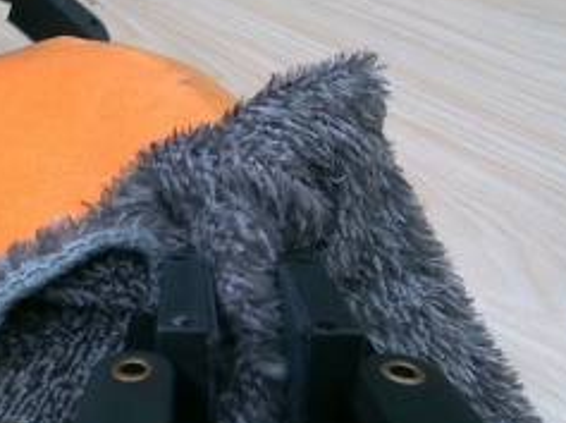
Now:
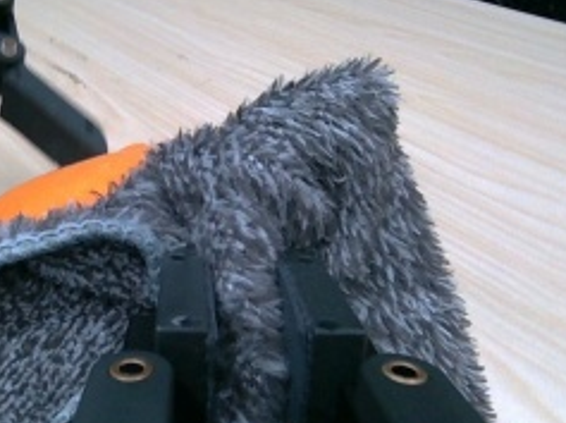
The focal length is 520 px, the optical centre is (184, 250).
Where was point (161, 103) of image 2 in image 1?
[183, 18]
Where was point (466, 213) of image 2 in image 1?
[538, 111]
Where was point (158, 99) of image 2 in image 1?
[180, 13]
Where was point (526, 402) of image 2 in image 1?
out of view
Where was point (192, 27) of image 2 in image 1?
out of view
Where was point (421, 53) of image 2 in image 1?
out of view
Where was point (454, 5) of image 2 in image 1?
out of view
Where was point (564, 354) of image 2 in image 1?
out of view
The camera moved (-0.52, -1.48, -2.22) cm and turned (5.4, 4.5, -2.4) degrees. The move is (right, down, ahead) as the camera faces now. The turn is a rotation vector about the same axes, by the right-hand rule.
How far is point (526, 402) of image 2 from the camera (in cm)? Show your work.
Same point in image 1: out of view, so can't triangulate
Depth ≈ 20.0 cm
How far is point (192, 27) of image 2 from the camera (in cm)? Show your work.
Same point in image 1: out of view, so can't triangulate
Depth ≈ 45.3 cm
